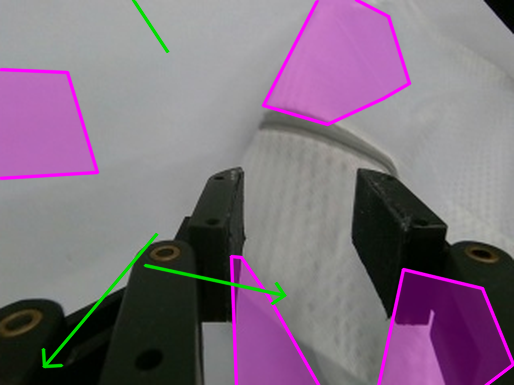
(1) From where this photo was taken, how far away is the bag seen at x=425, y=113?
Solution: 302 mm.
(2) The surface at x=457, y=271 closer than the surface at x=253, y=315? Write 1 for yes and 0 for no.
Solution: 1
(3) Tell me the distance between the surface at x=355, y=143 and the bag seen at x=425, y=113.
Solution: 121 mm.
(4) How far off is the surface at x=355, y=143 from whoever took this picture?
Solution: 224 mm.
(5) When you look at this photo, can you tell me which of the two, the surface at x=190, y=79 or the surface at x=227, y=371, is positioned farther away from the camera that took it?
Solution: The surface at x=190, y=79.
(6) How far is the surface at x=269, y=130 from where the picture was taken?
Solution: 217 mm.
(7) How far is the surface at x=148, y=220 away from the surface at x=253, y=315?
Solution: 68 mm.
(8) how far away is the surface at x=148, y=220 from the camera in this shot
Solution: 169 mm.
